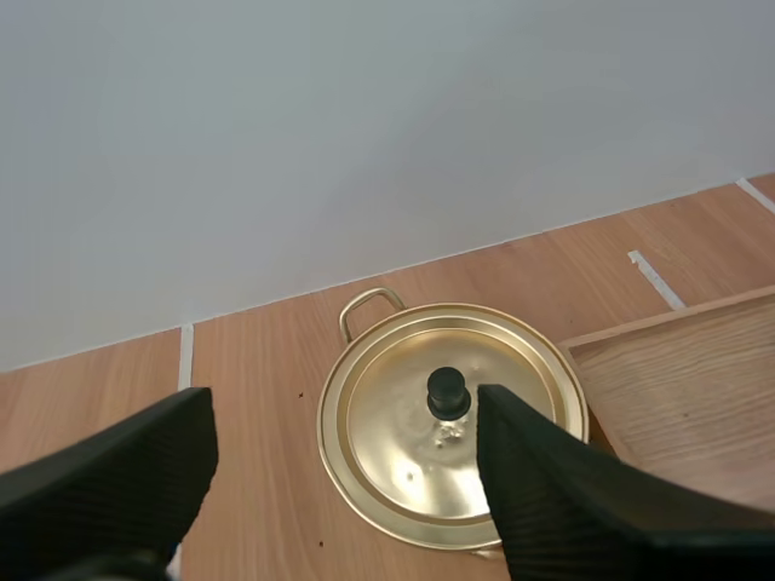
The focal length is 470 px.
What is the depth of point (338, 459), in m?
0.291
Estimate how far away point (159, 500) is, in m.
0.087
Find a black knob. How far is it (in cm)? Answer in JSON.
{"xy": [448, 393], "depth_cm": 28.2}
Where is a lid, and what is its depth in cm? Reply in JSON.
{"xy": [396, 414], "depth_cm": 30.5}
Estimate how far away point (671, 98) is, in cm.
42.2
